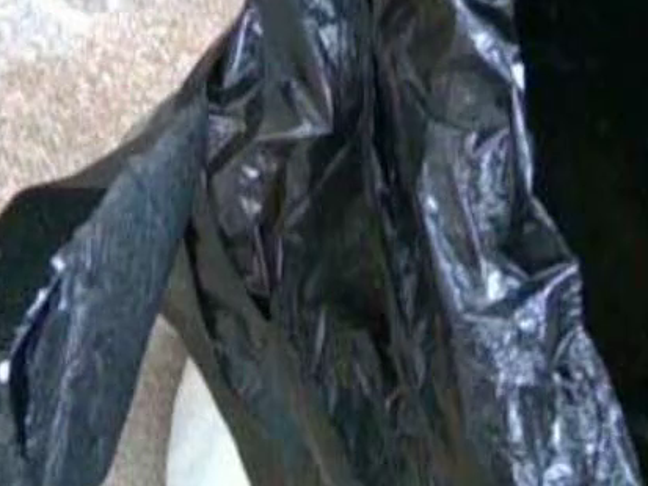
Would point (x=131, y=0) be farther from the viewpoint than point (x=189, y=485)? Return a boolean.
true
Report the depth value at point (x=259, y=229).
5.1 inches
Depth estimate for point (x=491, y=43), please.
4.0 inches
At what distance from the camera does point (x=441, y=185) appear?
4.0 inches
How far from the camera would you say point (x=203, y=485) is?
13.2 inches
